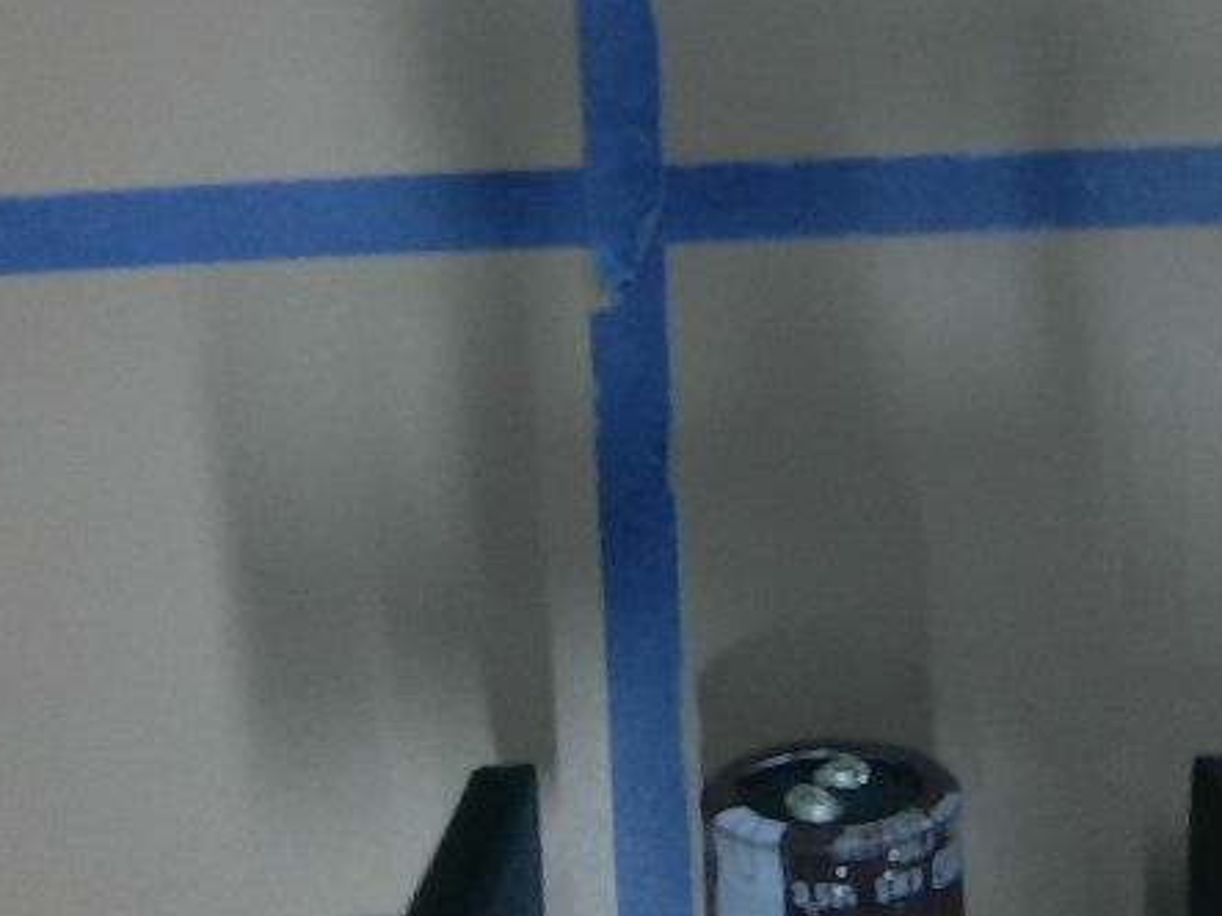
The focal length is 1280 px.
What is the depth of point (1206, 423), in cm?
16.4
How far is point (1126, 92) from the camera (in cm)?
16.2
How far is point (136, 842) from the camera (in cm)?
17.1
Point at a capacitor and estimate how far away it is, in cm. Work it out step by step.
Position in the image: (834, 840)
Endpoints: (708, 883), (962, 870)
Span in pixels = sqrt((962 - 708)^2 + (883 - 870)^2) = 254 px
Physical span ≈ 2.9 cm
Distance = focal length * physical span / span in pixels = 1280 * 2.9 / 254 = 14.6 cm
